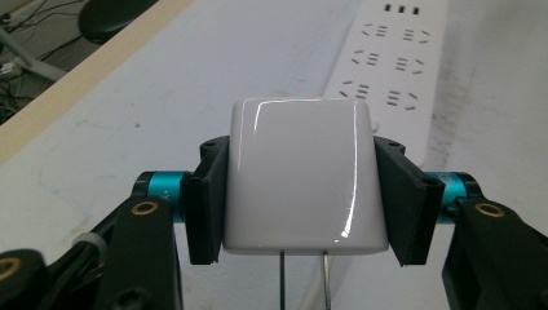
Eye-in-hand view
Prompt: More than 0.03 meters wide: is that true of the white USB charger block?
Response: yep

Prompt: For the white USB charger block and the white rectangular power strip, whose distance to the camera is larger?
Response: white rectangular power strip

